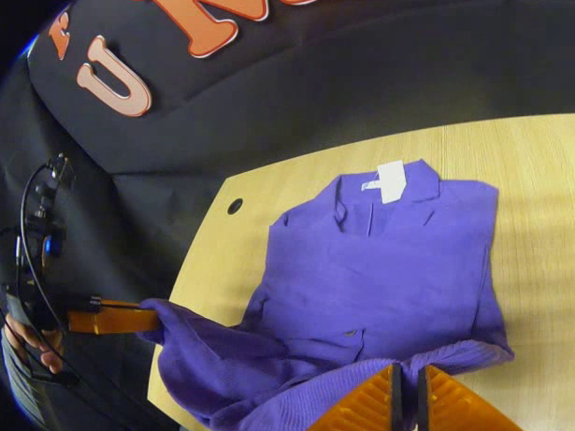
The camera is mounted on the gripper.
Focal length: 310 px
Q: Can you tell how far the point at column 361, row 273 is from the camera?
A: The depth is 42.1 cm.
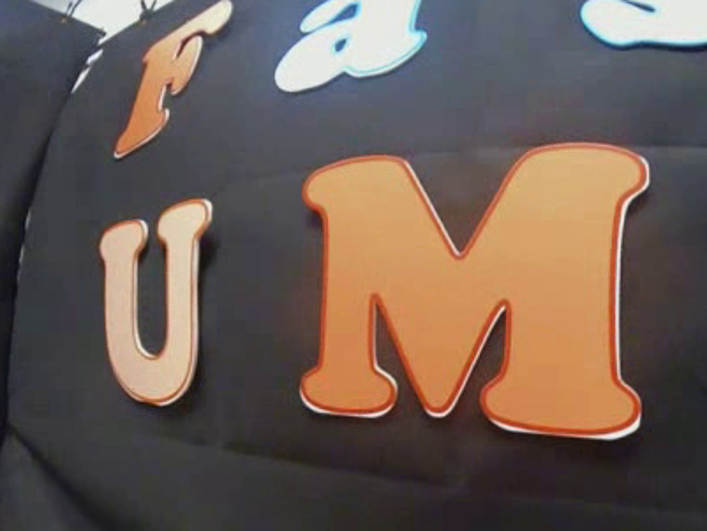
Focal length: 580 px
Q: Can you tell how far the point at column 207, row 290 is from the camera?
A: The depth is 74.1 cm.
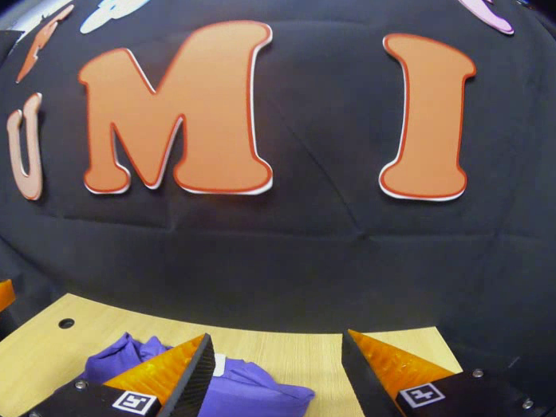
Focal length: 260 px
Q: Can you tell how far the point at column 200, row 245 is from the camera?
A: The depth is 43.6 cm.
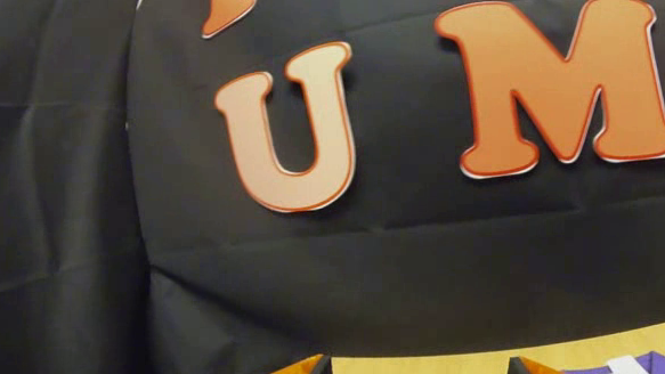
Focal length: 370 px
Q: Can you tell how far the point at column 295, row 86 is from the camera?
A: The depth is 65.7 cm.
